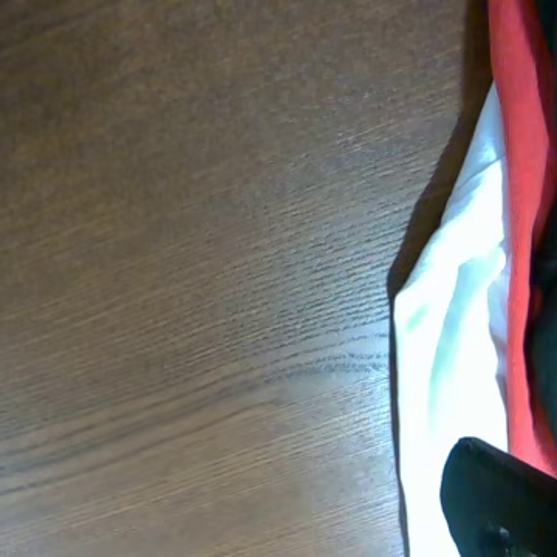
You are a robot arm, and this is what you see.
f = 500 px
> If the end effector should aim straight at the red garment located at (520, 56), what in-plane move is needed? A rough figure will do.
Shift it 108 millimeters right and 69 millimeters up.
> Left/right offset of the white garment located at (452, 299) with respect to the end effector? A rough figure will do.
Approximately 103 millimeters right.
> How much approach distance remains between the fingertips and the white garment located at (452, 299)? A rough figure will do.
Roughly 118 millimeters ahead of the tips.
> Along the direction of approach, how far does the red garment located at (520, 56) lie ahead of the tips? A rough figure will do.
Something like 118 millimeters.
